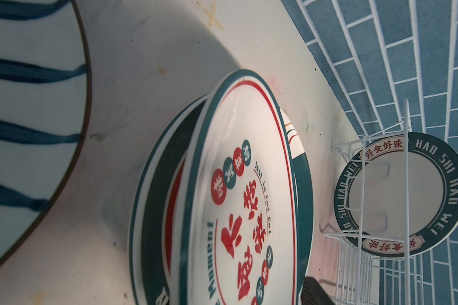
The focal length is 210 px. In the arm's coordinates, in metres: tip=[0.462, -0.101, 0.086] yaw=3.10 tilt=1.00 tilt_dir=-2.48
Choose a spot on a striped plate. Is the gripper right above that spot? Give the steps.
Striped plate: at (13, 106)
Spot straight below the gripper: (214, 276)
Error right in the image ≈ -0.072 m
Error up in the image ≈ 0.074 m
Image right, in the arm's axes = (cos(yaw), sin(yaw)) = (cos(3.10), sin(3.10)) = (-0.999, 0.042)
Image up, in the arm's axes = (-sin(yaw), cos(yaw)) = (-0.042, -0.999)
Move = error right × image right + error up × image up = -0.072 × (-0.999, 0.042) + 0.074 × (-0.042, -0.999) = (0.069, -0.077) m
New position = tip + move = (0.462, -0.101) + (0.069, -0.077) = (0.531, -0.178) m
Length of the move = √(0.069² + (-0.077)²) = 0.103 m
Lined up (within 0.02 m)? 0.103 ≥ 0.02, so no
